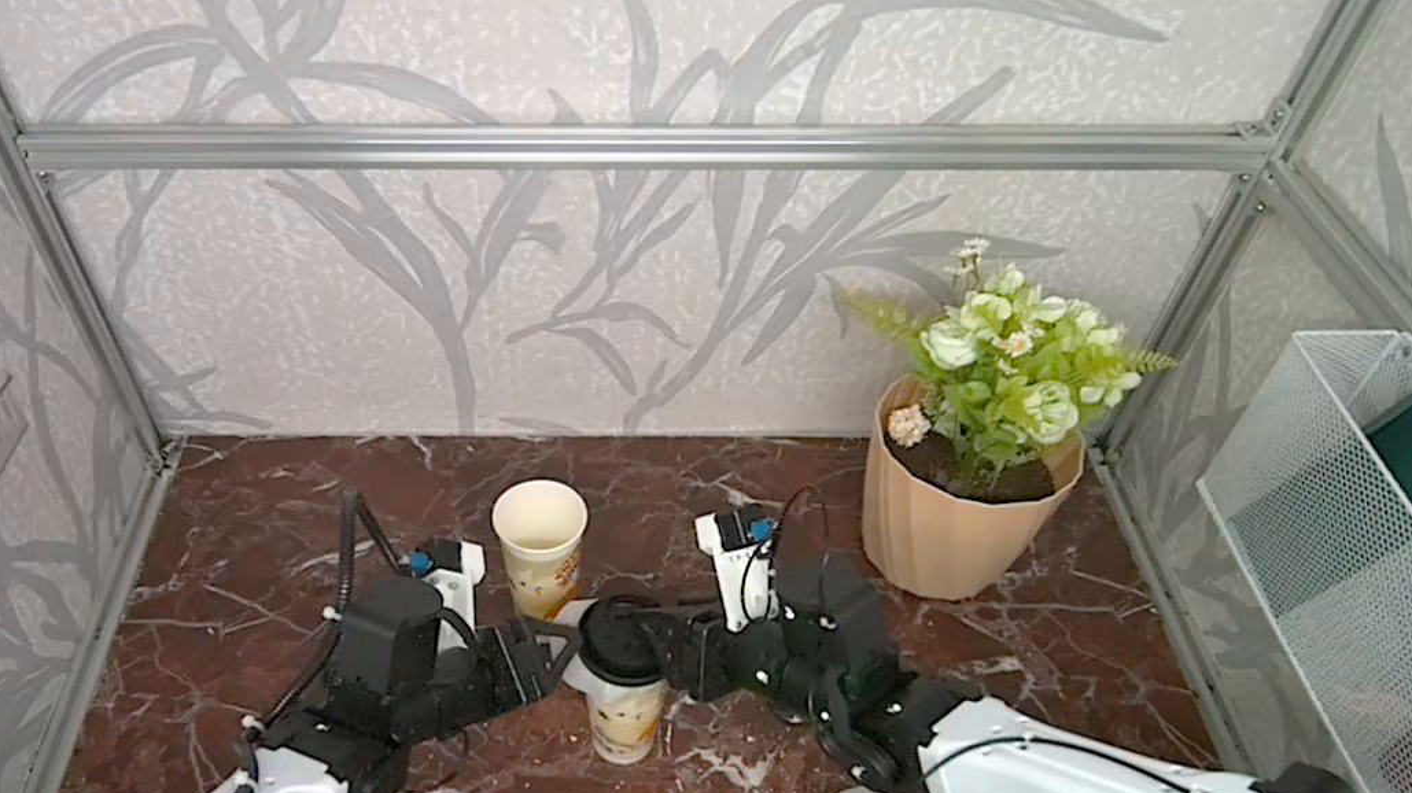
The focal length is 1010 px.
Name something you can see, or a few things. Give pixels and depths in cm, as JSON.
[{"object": "green white artificial flowers", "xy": [1013, 369], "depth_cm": 85.7}, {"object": "pink ribbed flower pot", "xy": [935, 524], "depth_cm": 97.2}]
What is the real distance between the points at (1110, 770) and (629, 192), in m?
0.719
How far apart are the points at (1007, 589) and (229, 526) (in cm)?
86.9
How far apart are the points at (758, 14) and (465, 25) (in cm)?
25.9
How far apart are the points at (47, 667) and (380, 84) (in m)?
0.677
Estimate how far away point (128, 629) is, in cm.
106.3
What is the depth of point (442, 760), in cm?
96.2
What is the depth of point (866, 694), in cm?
67.2
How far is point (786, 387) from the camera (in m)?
1.221
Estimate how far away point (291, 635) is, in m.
1.053
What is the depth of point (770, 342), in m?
1.173
